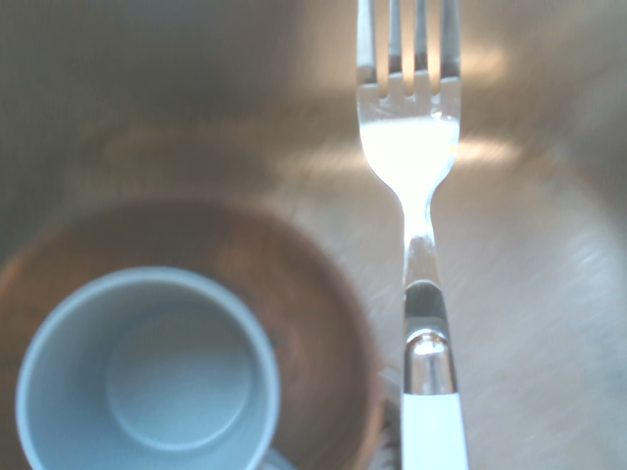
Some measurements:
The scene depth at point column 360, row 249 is 314 millimetres.
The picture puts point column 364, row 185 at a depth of 319 millimetres.
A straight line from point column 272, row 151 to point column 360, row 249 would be 71 millimetres long.
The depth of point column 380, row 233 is 315 millimetres.
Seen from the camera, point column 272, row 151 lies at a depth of 320 millimetres.
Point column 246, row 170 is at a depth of 319 millimetres.
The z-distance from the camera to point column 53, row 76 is 293 millimetres.
